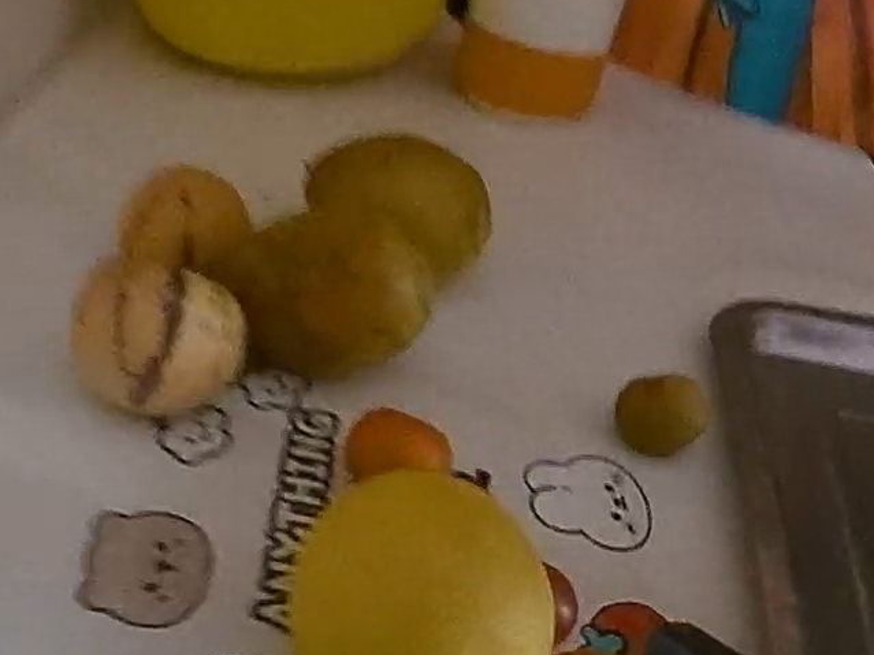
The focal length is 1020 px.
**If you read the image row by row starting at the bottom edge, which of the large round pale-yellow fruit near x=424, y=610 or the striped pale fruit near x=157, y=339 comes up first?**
The large round pale-yellow fruit.

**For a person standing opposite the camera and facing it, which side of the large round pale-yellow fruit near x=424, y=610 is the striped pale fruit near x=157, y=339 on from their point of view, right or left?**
Right.

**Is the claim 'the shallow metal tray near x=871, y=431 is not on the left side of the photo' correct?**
Yes.

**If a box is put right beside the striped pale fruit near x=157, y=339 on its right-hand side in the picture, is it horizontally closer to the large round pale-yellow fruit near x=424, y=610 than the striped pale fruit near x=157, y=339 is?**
Yes.

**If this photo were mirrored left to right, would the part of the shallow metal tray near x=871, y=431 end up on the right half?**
No.

